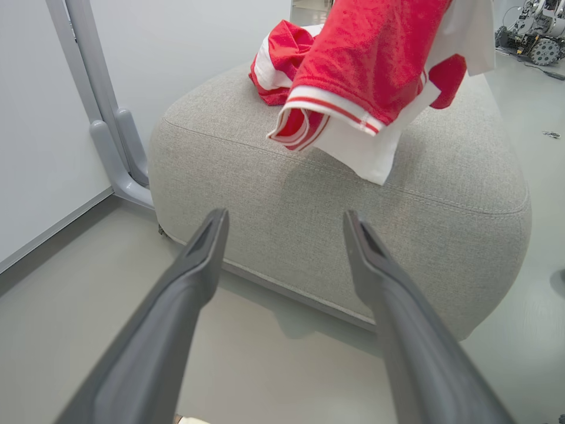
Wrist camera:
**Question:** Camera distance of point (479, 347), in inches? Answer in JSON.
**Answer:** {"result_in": 20.9}

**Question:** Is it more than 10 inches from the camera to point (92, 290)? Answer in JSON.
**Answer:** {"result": true}

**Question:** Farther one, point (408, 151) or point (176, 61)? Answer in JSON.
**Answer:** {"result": "point (176, 61)"}

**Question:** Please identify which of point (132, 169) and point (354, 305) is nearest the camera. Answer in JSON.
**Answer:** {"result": "point (354, 305)"}

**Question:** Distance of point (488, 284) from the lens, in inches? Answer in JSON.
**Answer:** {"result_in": 13.3}

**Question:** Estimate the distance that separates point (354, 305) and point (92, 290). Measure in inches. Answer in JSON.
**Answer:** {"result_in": 19.6}

